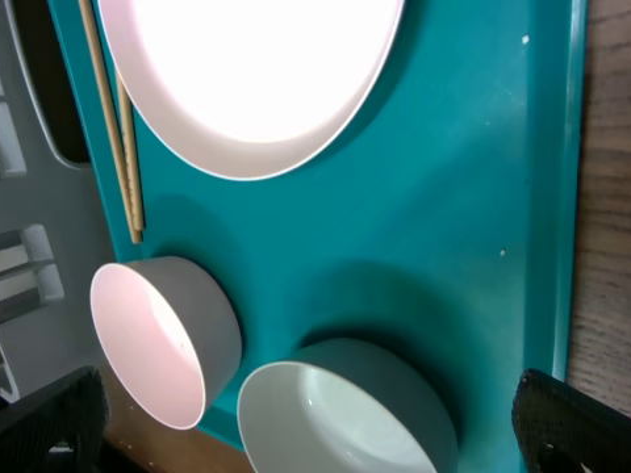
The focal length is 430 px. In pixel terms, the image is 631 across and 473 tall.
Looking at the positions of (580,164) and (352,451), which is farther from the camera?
(352,451)

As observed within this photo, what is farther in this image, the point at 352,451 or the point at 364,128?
the point at 352,451

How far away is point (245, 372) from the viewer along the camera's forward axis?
30.2 centimetres

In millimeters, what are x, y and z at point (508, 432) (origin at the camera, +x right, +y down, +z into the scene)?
(90, 91, 199)

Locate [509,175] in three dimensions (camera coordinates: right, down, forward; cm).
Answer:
(7.5, -2.4, 16.6)

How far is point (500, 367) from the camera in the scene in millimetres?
192

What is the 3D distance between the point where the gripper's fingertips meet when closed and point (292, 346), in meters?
0.17

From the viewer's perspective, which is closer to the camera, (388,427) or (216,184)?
(388,427)

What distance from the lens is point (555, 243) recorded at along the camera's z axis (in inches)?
6.25

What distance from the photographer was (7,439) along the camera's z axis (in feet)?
0.21

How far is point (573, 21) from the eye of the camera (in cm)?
13.4

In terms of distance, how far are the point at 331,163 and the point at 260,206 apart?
56 mm

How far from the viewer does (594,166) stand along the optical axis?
15.0 centimetres

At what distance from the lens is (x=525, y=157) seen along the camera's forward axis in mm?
160

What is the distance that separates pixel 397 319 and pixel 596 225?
0.10m

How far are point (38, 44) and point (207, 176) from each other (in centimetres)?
15.5

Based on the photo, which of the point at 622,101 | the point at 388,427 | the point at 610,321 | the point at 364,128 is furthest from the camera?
the point at 388,427

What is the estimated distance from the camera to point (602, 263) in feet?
0.52

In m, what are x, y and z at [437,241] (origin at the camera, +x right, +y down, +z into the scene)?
(0.054, 0.002, 0.191)

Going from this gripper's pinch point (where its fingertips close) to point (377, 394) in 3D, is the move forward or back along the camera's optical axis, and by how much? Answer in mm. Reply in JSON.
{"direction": "forward", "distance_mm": 85}

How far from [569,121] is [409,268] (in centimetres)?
9.0

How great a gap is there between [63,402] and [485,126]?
0.16 metres

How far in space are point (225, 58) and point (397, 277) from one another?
14.4 centimetres

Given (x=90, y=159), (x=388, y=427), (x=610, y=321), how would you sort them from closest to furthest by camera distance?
1. (x=610, y=321)
2. (x=388, y=427)
3. (x=90, y=159)

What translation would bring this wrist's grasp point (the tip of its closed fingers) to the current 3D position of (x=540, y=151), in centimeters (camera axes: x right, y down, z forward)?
(8.4, -6.5, 6.0)

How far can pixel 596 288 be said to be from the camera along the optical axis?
0.16m

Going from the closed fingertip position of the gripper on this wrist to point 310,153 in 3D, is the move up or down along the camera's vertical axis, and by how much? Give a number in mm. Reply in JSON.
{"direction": "up", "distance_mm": 72}
